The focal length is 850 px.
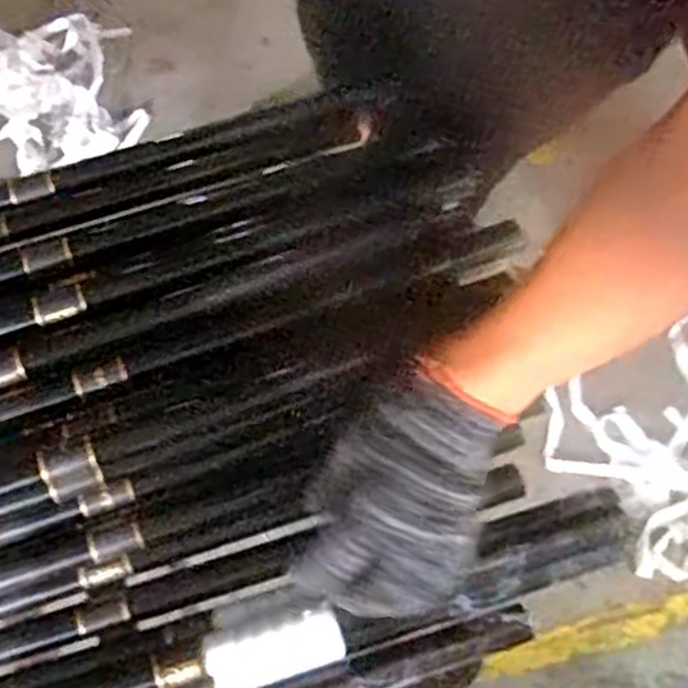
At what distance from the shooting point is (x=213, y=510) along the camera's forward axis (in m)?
0.556

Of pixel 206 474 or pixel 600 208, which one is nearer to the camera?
pixel 600 208

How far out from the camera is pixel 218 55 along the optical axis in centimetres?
127.8

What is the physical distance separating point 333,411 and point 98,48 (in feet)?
3.104

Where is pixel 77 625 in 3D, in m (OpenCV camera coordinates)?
(-0.177, 0.184, 0.549)

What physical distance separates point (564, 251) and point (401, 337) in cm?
16.6

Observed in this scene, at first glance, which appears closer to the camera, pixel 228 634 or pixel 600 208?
pixel 600 208

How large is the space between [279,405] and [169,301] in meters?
0.102

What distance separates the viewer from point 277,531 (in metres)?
0.562

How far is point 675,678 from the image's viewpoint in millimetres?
1170

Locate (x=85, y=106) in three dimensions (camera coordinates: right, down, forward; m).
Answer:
(-0.400, -0.366, 1.238)

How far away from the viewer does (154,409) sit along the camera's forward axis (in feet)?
1.803

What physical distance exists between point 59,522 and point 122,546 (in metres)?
0.044

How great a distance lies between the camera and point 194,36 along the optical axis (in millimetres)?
1286

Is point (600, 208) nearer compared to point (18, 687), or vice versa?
point (600, 208)

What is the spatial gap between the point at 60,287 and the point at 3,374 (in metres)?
0.071

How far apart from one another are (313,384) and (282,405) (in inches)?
0.96

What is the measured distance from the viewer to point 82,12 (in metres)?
1.268

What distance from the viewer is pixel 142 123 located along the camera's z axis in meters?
1.255

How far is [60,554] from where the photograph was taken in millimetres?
543

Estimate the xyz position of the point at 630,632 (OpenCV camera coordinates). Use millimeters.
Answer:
(352, 363, 1192)
